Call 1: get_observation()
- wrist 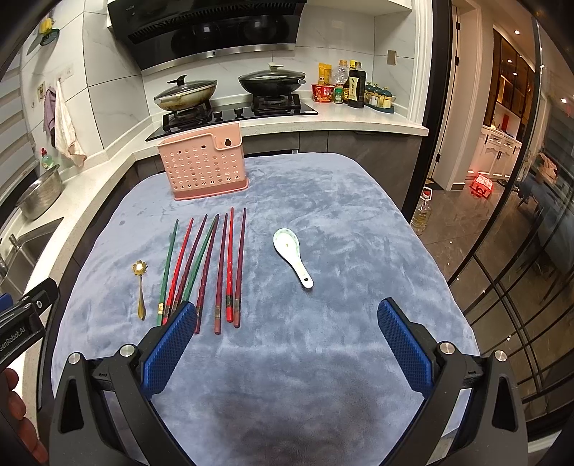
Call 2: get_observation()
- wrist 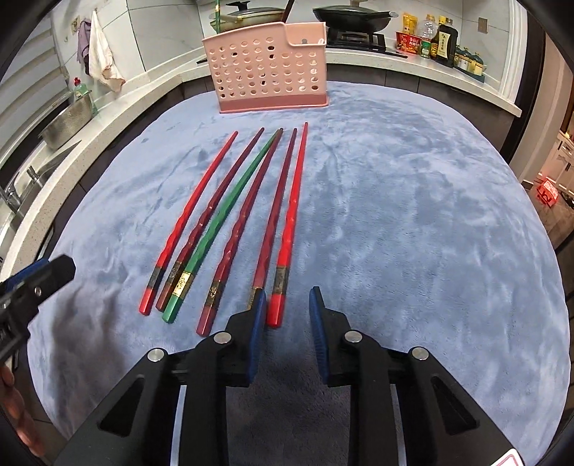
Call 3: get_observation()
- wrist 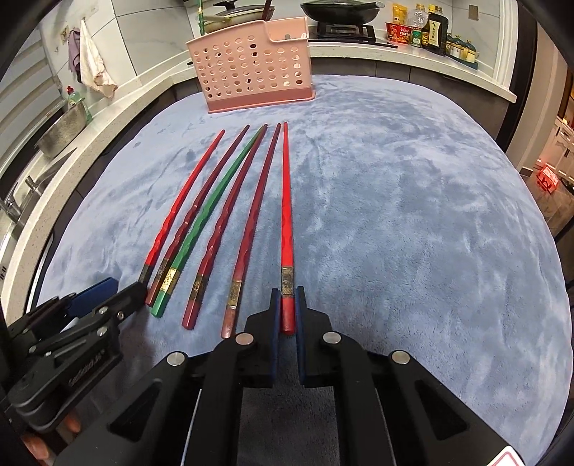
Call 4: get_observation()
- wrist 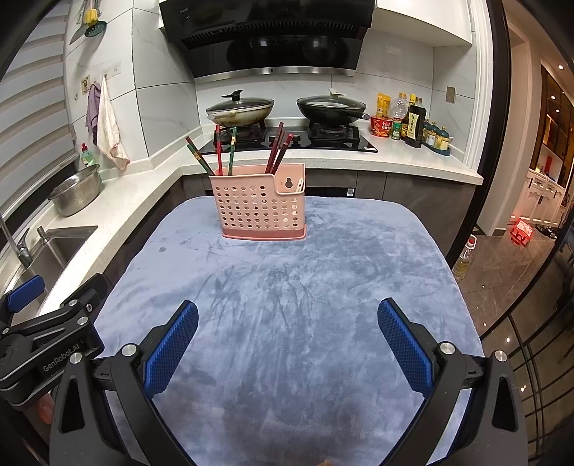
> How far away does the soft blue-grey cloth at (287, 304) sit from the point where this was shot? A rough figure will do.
Approx. 347 mm
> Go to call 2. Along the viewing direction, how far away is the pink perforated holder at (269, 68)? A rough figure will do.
Approx. 257 mm
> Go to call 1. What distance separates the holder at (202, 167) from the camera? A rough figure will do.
Approx. 442 mm
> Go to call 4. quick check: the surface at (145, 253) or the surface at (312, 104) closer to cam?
The surface at (145, 253)
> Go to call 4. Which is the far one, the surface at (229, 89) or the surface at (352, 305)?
The surface at (229, 89)
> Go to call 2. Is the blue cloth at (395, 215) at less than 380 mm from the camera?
Yes
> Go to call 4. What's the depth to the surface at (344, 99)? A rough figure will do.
Approx. 855 mm
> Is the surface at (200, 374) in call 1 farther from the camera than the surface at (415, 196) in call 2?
Yes
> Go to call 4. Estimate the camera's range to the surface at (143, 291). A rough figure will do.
Approx. 367 mm
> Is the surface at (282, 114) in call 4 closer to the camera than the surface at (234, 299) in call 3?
No
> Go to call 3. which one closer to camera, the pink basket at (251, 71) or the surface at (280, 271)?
The surface at (280, 271)
